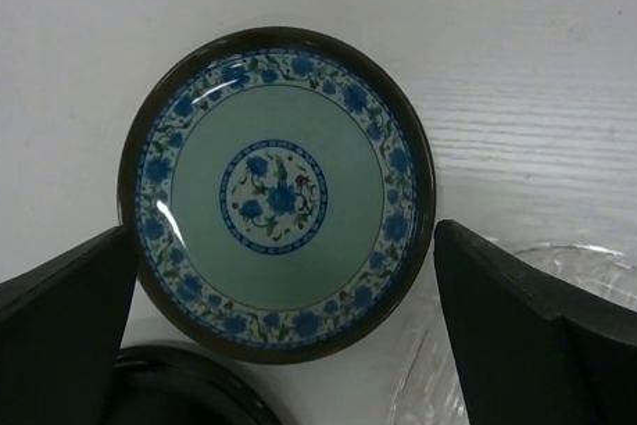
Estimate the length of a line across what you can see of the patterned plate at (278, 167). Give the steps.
Real span: about 14.9 cm
Edges: (233, 35), (324, 355)
Span in the image = sqrt((324 - 233)^2 + (355 - 35)^2) = 333 px
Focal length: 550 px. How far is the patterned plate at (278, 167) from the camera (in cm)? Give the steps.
Distance = focal length * real span / span in the image = 550 * 14.9 / 333 = 24.6 cm
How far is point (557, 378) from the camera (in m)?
0.077
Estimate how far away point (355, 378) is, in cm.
24.8
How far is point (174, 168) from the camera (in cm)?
27.4
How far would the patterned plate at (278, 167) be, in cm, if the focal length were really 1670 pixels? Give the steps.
Distance = focal length * real span / span in the image = 1670 * 14.9 / 333 = 74.7 cm
